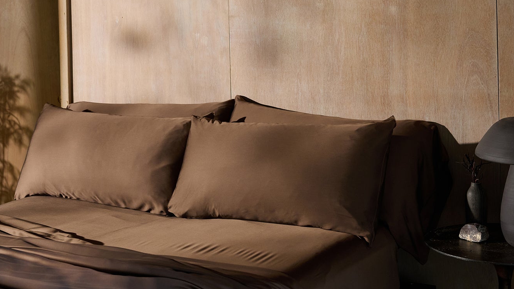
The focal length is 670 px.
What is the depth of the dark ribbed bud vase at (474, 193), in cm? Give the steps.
Edge pixels: (473, 155), (472, 223)
True size ≈ 24.9 cm
Size in the image = √((473 − 472)² + (223 − 155)²) = 68 px
Distance = focal length × true size / size in the image = 670 × 24.9 / 68 = 245.3 cm
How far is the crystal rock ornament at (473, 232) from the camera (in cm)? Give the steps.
Edge pixels: (460, 229), (488, 236)
True size ≈ 10.4 cm
Size in the image = √((488 − 460)² + (236 − 229)²) = 29 px
Distance = focal length × true size / size in the image = 670 × 10.4 / 29 = 240.3 cm
